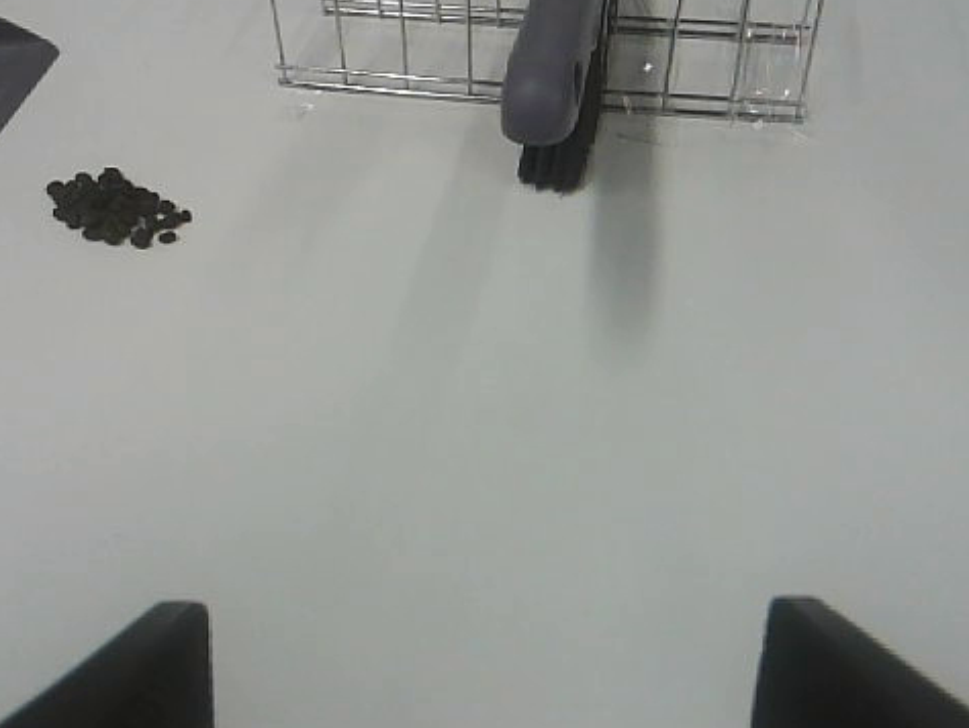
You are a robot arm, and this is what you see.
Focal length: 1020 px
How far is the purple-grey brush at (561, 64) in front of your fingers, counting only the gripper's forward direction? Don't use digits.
twenty-eight centimetres

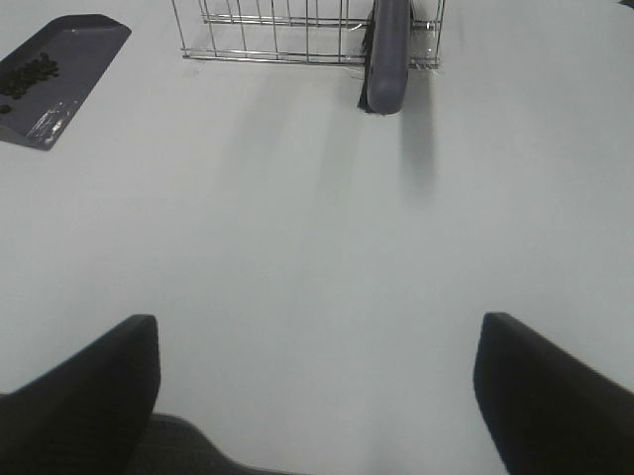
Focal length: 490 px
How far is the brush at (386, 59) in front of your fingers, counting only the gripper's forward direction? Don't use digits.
twenty-seven centimetres

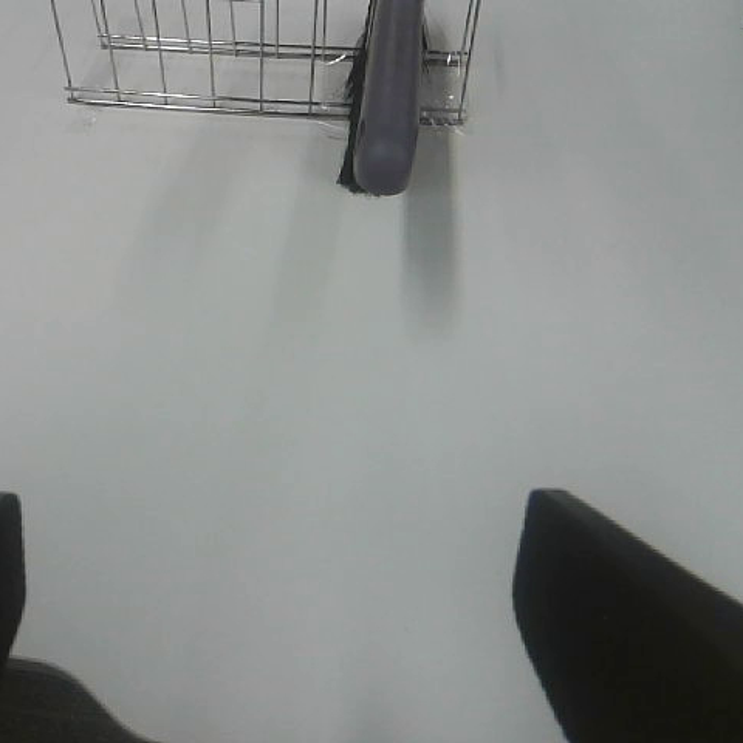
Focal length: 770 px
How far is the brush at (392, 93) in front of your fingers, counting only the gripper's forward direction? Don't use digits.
twenty-eight centimetres

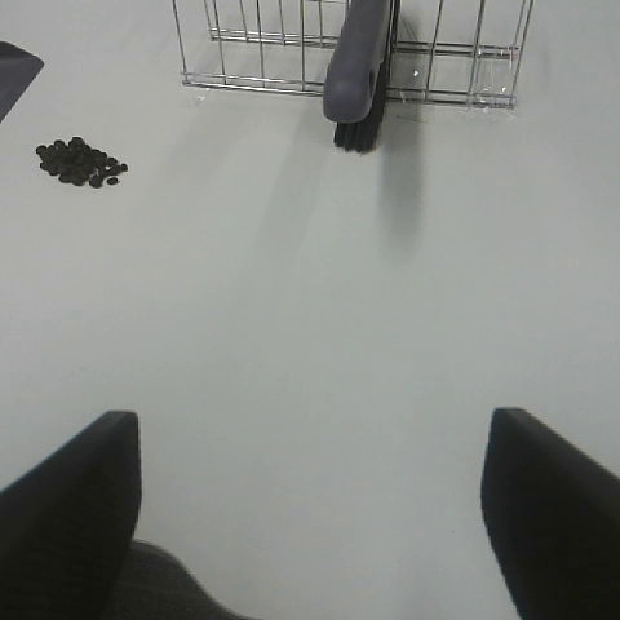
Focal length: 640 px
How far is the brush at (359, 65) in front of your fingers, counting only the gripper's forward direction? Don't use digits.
twenty-eight centimetres

